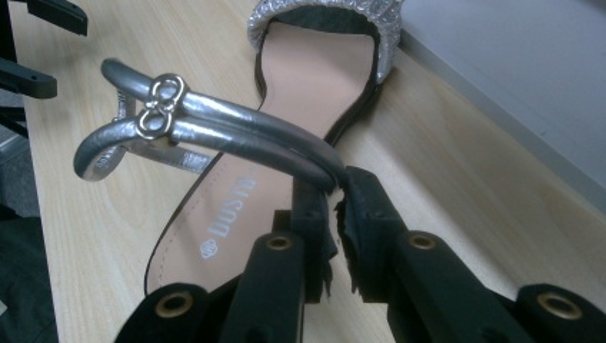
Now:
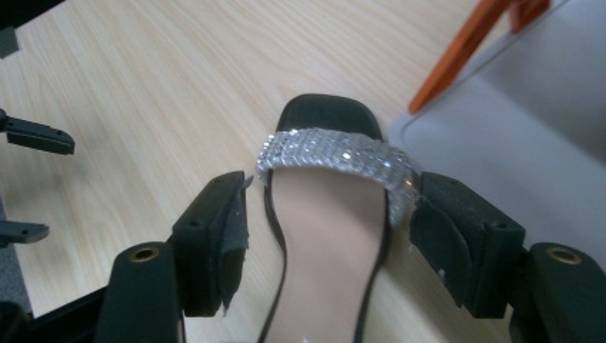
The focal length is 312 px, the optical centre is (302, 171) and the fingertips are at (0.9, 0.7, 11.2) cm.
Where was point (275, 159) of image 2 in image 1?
[263, 8]
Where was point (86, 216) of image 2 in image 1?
[90, 89]
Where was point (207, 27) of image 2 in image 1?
out of view
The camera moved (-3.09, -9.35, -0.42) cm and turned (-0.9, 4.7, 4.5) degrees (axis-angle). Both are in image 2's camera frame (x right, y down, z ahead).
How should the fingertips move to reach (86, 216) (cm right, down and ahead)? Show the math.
Same point in image 1: (90, 89)
Lens distortion: small
Without the rotation = (90, 89) rotated by (0.9, -4.7, -4.5) degrees = (43, 97)
Parallax in y = 97 - 216 = -119 px
Pixels from centre = 97 - 171 = -74 px
Depth = (focal length * move down - pixels from centre * move ahead) / parallax = (312 * (-9.35) - (-74) * (-0.42)) / (-119) = (-2917.2 - 31.08) / (-119) = -2948.28 / (-119) = 24.8 cm
Right of the camera ≈ -17.4 cm
Down from the camera ≈ 3.6 cm
Offset = (right, down, depth) - fingertips = (-17.4, 3.6, 24.8) - (0.9, 0.7, 11.2) = (-18.3, 2.9, 13.6) cm
Between the fingers? no
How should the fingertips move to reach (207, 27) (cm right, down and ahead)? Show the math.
Same point in image 1: out of view, so can't triangulate
Depth by eye ≈ 30.2 cm
Right of the camera = (x - centre x) * depth / focal length = (207 - 302) * 30.2 / 312 = -9.2 cm
Down from the camera = (y - centre y) * depth / focal length = (27 - 171) * 30.2 / 312 = -13.9 cm
Offset = (right, down, depth) - fingertips = (-9.2, -13.9, 30.2) - (0.9, 0.7, 11.2) = (-10.1, -14.6, 19.0) cm
Between the fingers? no
